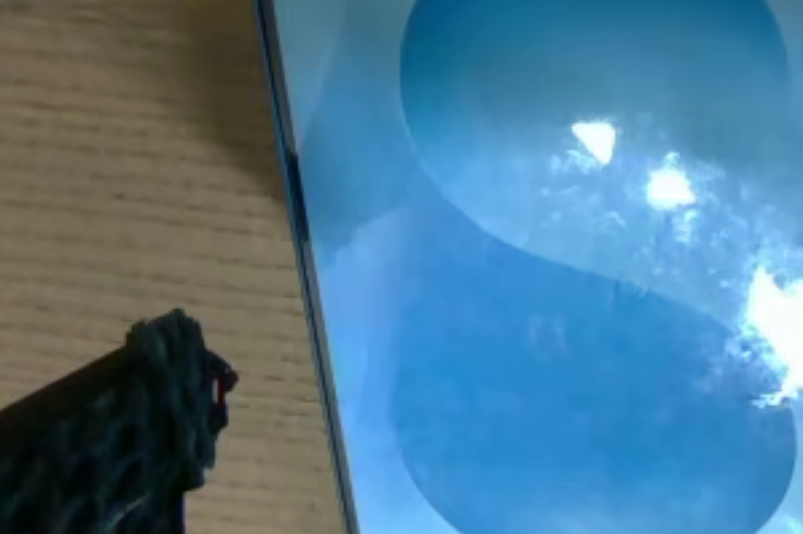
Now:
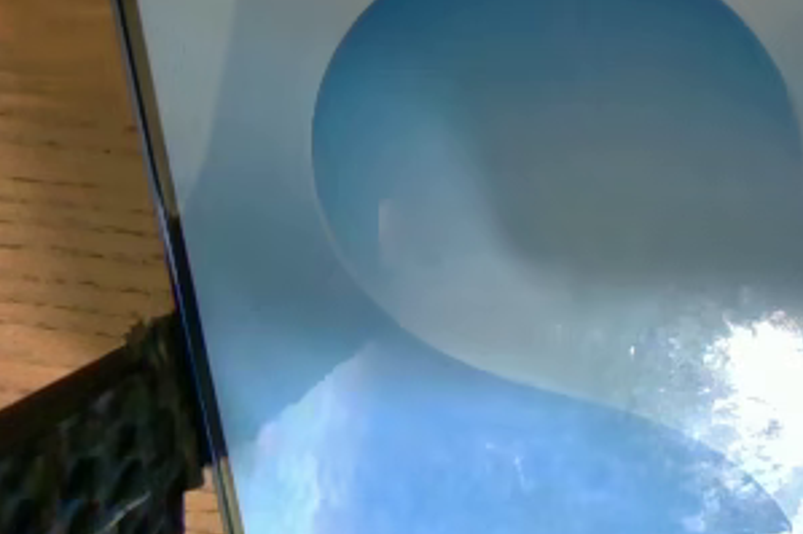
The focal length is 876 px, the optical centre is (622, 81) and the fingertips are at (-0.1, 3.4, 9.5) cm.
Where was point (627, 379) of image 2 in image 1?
[648, 262]
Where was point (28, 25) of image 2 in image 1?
out of view
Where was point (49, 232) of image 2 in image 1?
[180, 143]
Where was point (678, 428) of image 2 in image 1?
[690, 303]
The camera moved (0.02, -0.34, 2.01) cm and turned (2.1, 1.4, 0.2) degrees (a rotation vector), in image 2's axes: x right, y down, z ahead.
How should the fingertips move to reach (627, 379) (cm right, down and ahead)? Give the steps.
Same point in image 1: (648, 262)
Lens distortion: small
Without the rotation = (648, 262) rotated by (-2.1, -1.4, -0.2) degrees = (627, 296)
Shift in y = 296 − 379 = -83 px
Pixels from centre = 296 − 81 = 215 px
Depth = (focal length × move down − pixels from centre × move ahead) ÷ shift = (876 × (-0.34) − 215 × 2.01) ÷ (-83) = (-297.84 − 432.15) ÷ (-83) = -729.99 ÷ (-83) = 8.8 cm
Right of the camera = (x − centre x) × depth ÷ focal length = (627 − 622) × 8.8 ÷ 876 = 0.1 cm
Down from the camera = (y − centre y) × depth ÷ focal length = (379 − 81) × 8.8 ÷ 876 = 3.0 cm
Offset = (right, down, depth) − fingertips = (0.1, 3.0, 8.8) − (-0.1, 3.4, 9.5) = (0.2, -0.4, -0.7) cm
Between the fingers? yes
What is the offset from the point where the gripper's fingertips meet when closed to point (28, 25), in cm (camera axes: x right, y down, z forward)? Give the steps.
Same point in image 1: out of view, so can't triangulate
Depth by eye ≈ 8.2 cm
Right of the camera = (x − centre x) × depth ÷ focal length = (28 − 622) × 8.2 ÷ 876 = -5.6 cm
Down from the camera = (y − centre y) × depth ÷ focal length = (25 − 81) × 8.2 ÷ 876 = -0.5 cm
Offset = (right, down, depth) − fingertips = (-5.6, -0.5, 8.2) − (-0.1, 3.4, 9.5) = (-5.5, -3.9, -1.3) cm
Between the fingers? no
